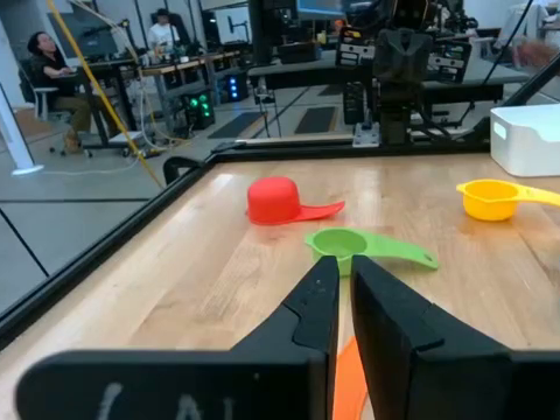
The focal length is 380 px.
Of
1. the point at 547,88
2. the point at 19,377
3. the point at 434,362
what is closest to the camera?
the point at 434,362

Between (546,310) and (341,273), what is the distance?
182mm

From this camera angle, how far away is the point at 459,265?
37.4 cm

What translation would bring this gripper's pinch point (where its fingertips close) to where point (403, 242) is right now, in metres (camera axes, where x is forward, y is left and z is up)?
(0.323, -0.125, -0.017)

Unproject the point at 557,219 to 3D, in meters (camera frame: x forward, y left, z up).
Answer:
(0.426, -0.333, -0.012)

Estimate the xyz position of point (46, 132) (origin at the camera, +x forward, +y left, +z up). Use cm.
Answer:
(511.3, 301.8, 100.5)

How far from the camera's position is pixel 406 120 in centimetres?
69.6

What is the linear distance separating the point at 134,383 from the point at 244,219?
0.506 metres

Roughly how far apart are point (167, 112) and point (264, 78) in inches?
150.62

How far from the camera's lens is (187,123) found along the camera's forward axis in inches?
192.68

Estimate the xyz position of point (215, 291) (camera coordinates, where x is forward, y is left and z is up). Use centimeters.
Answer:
(39.4, 6.6, -8.3)

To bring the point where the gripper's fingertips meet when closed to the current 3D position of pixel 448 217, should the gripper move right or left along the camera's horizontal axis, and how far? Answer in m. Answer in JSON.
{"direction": "right", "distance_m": 0.197}

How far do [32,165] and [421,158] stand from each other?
474.2cm

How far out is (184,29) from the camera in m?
4.803

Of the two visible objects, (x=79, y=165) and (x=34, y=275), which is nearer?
(x=34, y=275)

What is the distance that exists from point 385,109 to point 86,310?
0.570 meters

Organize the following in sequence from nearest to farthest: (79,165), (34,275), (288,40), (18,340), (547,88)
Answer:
(18,340), (547,88), (288,40), (34,275), (79,165)

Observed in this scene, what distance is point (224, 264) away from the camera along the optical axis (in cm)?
44.0

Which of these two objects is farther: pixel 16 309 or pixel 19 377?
pixel 16 309

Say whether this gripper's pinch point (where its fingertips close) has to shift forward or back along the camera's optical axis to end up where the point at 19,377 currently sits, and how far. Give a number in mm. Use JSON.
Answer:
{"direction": "forward", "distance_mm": 215}

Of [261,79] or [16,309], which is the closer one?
[16,309]

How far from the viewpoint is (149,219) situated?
577mm

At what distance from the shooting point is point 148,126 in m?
4.721

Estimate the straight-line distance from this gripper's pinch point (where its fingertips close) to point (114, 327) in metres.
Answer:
0.322

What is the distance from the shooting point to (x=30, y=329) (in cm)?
38.0

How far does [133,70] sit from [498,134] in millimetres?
4573

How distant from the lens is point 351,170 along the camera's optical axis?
0.664m
